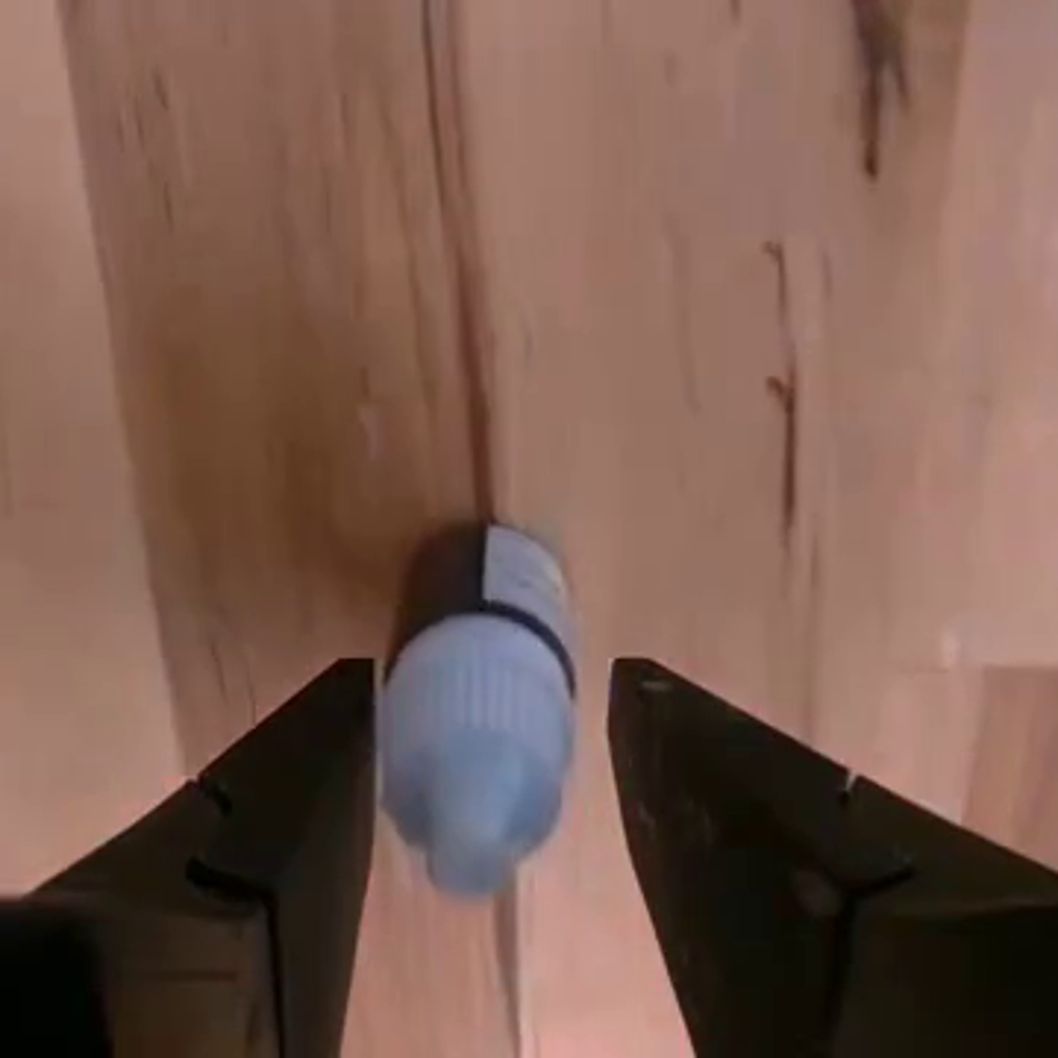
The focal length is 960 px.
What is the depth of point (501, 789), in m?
0.088
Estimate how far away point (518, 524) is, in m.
0.117
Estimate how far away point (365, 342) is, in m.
0.111
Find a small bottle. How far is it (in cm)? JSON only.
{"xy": [477, 686], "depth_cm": 9.2}
